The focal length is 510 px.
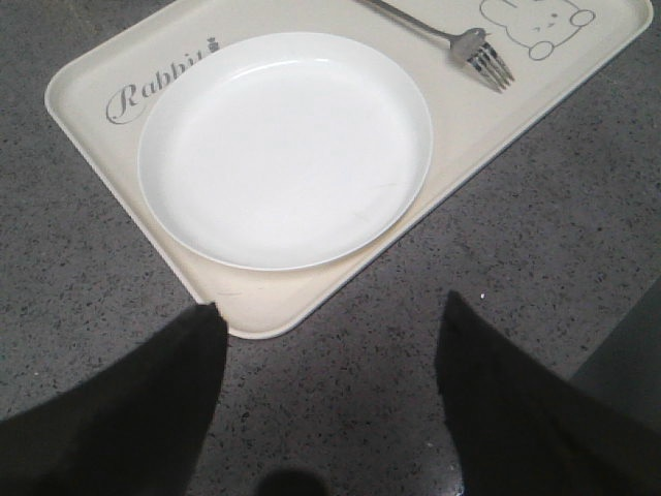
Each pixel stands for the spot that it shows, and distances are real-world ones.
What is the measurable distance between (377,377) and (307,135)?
0.163 metres

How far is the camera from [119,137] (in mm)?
355

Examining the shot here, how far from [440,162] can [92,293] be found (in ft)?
0.740

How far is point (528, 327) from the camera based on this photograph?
269 mm

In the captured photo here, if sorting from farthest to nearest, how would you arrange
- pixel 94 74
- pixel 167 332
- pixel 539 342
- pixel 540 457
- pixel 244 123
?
pixel 94 74, pixel 244 123, pixel 539 342, pixel 167 332, pixel 540 457

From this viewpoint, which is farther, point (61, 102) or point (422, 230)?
point (61, 102)

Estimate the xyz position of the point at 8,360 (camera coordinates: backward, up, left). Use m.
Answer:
(-0.282, -0.075, 0.178)

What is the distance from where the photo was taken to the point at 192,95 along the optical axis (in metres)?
0.353

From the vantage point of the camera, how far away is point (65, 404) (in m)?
0.074

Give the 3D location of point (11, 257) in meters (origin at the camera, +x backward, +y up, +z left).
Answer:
(-0.315, -0.020, 0.197)

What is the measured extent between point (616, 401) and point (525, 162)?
14.5cm

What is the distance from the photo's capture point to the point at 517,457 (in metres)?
0.082

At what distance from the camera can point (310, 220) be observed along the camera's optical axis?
30.6 centimetres

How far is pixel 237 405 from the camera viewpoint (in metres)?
0.261

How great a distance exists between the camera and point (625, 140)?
32.2 centimetres

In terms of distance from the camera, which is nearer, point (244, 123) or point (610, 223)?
point (610, 223)

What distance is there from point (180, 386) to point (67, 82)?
0.355 meters

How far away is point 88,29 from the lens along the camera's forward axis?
41.8 cm

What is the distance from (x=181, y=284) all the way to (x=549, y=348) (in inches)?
8.08

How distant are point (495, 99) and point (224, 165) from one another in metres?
0.187

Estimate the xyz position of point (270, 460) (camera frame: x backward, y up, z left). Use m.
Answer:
(-0.247, -0.114, 0.030)

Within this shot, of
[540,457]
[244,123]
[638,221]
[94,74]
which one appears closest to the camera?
[540,457]

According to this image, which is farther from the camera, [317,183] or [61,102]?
[61,102]
